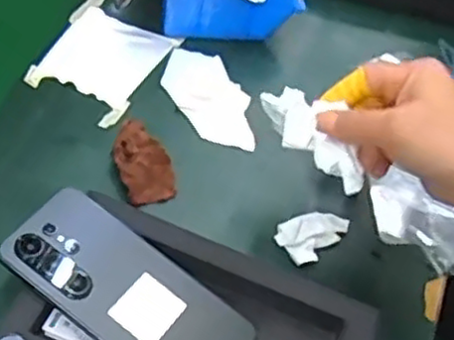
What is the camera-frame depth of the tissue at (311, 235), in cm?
53.2
